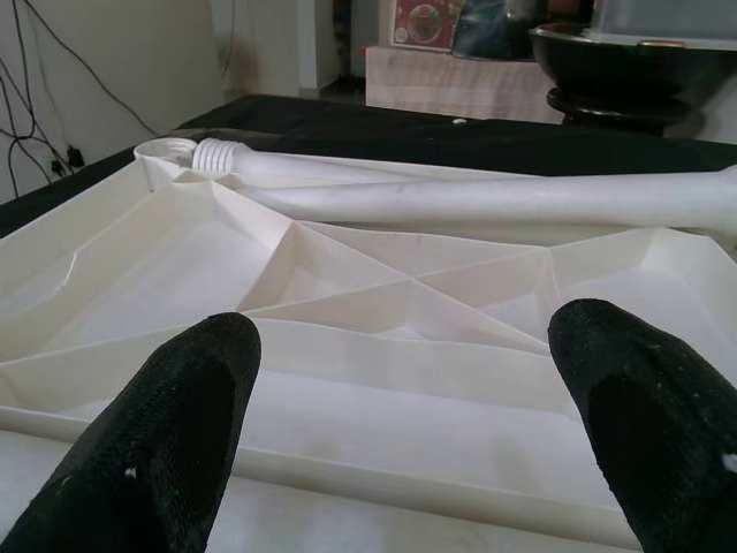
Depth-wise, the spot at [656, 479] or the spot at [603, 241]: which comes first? the spot at [656, 479]
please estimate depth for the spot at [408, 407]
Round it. 8 inches
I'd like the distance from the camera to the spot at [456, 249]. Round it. 12 inches
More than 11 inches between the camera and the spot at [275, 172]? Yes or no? yes
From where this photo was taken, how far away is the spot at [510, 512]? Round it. 6 inches
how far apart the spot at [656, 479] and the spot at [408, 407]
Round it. 6 inches
